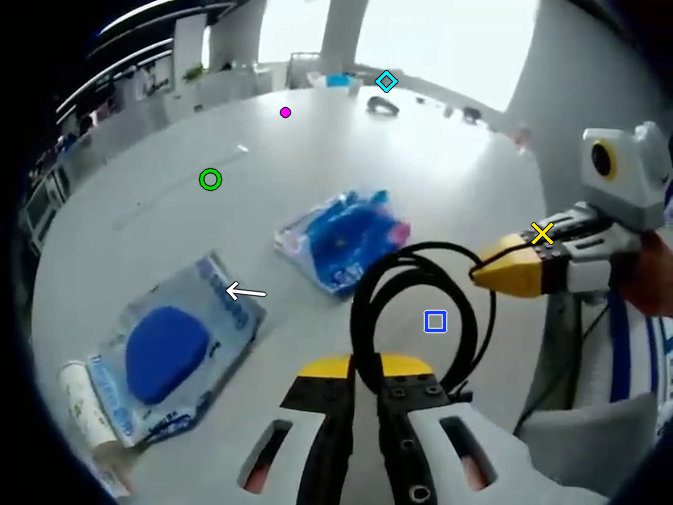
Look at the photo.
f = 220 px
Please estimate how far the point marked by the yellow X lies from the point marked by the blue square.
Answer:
The Euclidean distance from the point marked by the yellow X to the point marked by the blue square measures 0.13 metres.
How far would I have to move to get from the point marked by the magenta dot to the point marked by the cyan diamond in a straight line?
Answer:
A string stretched from the point marked by the magenta dot to the point marked by the cyan diamond would measure 1.97 metres.
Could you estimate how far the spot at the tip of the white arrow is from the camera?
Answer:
In camera coordinates, the spot at the tip of the white arrow has a depth of 0.17 metres.
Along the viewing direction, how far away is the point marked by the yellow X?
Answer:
The depth of the point marked by the yellow X is 0.12 metres.
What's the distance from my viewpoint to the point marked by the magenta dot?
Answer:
From the lens, the point marked by the magenta dot is about 0.55 metres away.
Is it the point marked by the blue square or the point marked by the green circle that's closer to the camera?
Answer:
Depth-wise, of the point marked by the blue square and the point marked by the green circle, the nearer is the point marked by the blue square.
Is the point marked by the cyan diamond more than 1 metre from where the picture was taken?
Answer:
yep
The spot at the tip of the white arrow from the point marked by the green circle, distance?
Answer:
distance from the spot at the tip of the white arrow to the point marked by the green circle is roughly 0.25 metres
